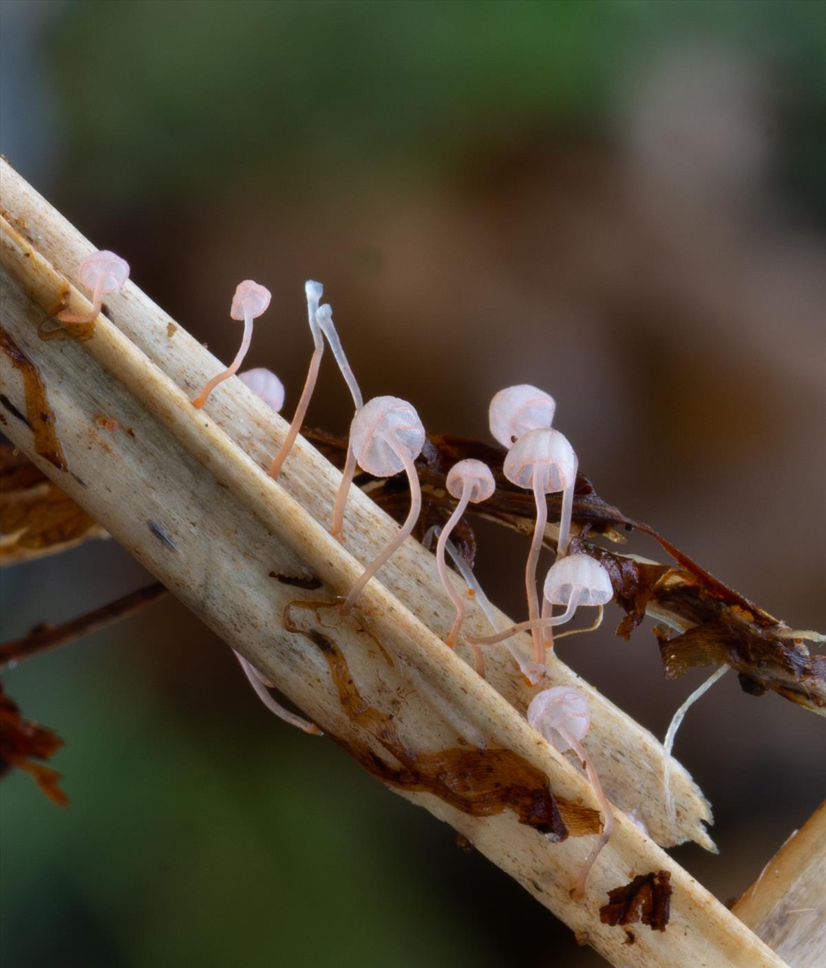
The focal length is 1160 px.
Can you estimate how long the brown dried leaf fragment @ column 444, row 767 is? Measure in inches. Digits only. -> 0.6
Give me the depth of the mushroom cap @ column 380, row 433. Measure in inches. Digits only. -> 1.8
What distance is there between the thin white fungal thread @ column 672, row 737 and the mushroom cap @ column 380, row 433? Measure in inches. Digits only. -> 0.8
